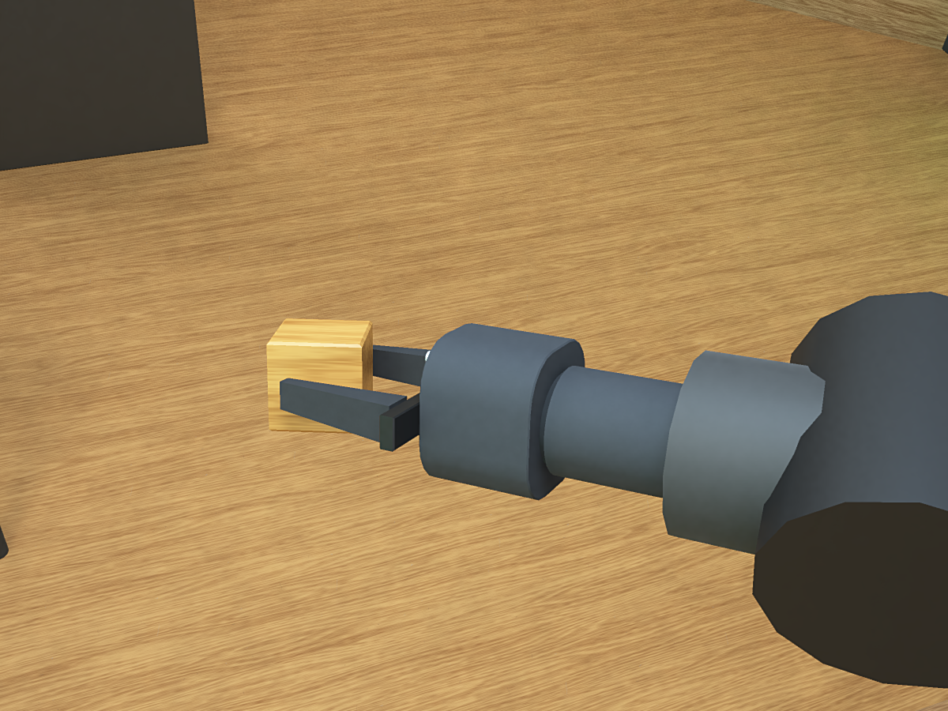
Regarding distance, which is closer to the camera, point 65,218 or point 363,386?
point 363,386

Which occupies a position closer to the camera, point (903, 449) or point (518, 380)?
point (903, 449)

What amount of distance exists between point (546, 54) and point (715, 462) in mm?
2415

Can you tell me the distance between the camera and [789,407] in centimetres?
34.4

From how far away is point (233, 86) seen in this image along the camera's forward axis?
2.43 metres

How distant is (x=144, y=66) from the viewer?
82.91 inches

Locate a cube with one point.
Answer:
(317, 363)

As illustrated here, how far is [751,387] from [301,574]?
1.28 metres

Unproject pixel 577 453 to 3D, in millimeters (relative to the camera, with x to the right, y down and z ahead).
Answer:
(35, 34, 381)

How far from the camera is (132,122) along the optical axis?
2.18 metres

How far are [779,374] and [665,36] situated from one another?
100.36 inches

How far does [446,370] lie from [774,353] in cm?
166.0

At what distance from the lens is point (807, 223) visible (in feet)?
7.36

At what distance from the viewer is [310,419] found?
0.43 m

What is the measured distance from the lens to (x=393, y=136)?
234.6 cm

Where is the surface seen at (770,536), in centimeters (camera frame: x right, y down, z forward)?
(8.6, 5.2, 32.2)

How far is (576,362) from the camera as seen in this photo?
1.351 feet

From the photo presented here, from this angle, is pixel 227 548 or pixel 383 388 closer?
pixel 227 548
